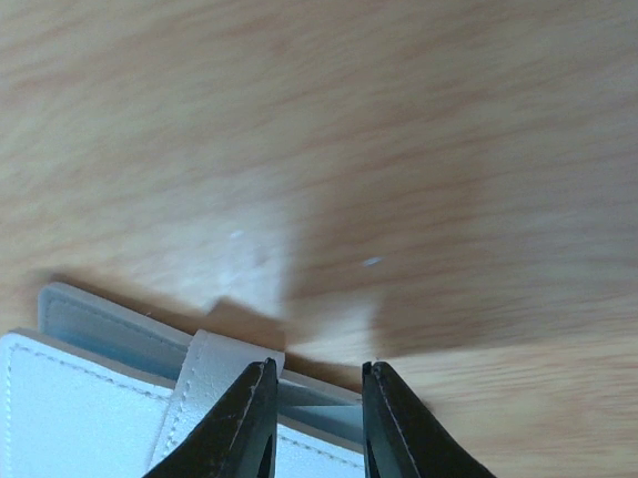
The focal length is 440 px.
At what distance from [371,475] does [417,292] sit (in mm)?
38

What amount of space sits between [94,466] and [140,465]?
13 millimetres

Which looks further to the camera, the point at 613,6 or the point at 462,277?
the point at 462,277

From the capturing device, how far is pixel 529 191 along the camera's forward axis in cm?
8.1

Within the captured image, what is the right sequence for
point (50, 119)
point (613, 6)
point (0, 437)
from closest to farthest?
point (613, 6), point (50, 119), point (0, 437)

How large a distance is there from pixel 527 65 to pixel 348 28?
3.1 centimetres

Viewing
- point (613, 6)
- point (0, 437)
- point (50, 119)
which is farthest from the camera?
point (0, 437)

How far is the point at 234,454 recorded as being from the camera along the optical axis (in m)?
0.06

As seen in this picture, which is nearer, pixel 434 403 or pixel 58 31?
pixel 58 31

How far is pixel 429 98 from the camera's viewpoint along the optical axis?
0.08 m

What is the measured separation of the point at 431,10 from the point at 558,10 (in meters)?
0.02

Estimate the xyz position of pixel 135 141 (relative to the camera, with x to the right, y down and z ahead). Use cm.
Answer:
(-3.8, -2.0, 8.9)

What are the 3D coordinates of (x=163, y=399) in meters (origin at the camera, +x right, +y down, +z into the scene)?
(-0.036, 0.037, 0.100)

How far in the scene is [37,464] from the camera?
0.372 feet

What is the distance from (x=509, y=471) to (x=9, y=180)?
5.63 inches

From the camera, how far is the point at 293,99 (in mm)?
80

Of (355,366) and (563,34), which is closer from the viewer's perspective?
(563,34)

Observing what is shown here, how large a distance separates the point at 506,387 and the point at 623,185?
52mm

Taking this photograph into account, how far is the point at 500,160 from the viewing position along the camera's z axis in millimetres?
79

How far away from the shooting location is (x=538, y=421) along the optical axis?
10.6 cm

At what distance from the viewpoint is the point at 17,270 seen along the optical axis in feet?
0.36

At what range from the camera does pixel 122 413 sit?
103 mm

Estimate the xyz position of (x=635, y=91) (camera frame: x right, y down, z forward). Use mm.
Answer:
(52, -24, 71)
